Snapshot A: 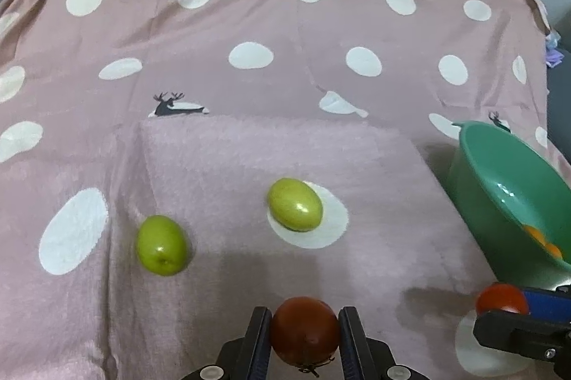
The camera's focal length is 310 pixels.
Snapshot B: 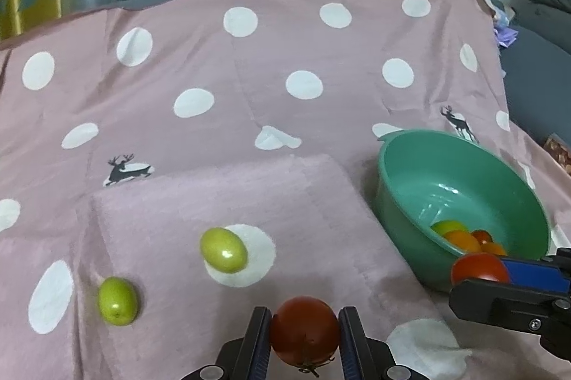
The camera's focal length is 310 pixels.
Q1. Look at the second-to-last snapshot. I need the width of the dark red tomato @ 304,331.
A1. 1.1 inches, roughly.

